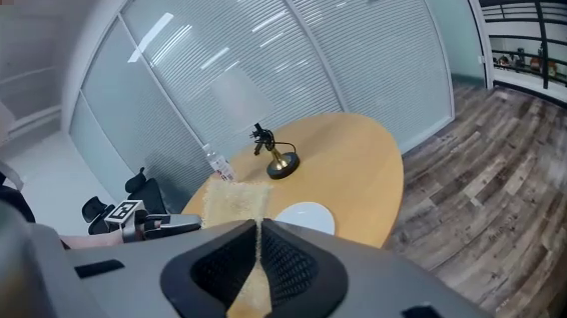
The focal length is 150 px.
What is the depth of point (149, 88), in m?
1.067
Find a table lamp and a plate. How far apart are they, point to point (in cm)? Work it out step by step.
Table lamp: pixel (243, 101), depth: about 41.6 cm
Plate: pixel (313, 215), depth: about 31.3 cm
Offset across the image: about 32.9 cm
Depth offset = 41.6 - 31.3 = 10.3 cm
Straight-line distance = sqrt(offset across the image^2 + depth offset^2) = sqrt(32.9^2 + 10.3^2) = 34.5 cm
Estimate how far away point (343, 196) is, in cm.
31.0
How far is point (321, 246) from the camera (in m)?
0.066
